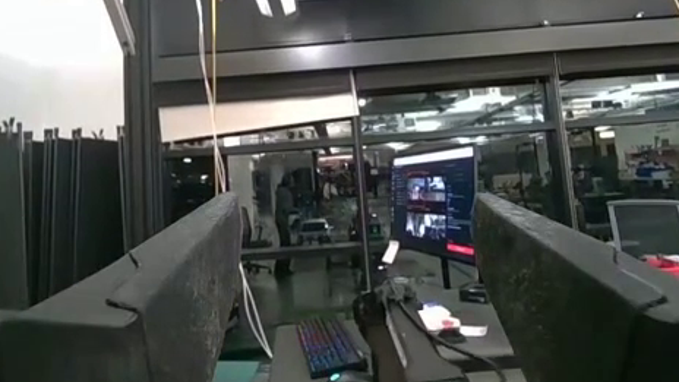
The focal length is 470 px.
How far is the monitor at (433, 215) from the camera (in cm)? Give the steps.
Actual size ~ 29.8 cm
Opposite edges: (433, 152), (433, 253)
Size in pixels = 253 - 152 = 101 px
Distance from the camera = focal length * actual size / size in pixels = 470 * 29.8 / 101 = 138.7 cm
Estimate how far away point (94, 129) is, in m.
2.93
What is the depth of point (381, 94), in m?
3.66
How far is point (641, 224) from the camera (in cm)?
303.1
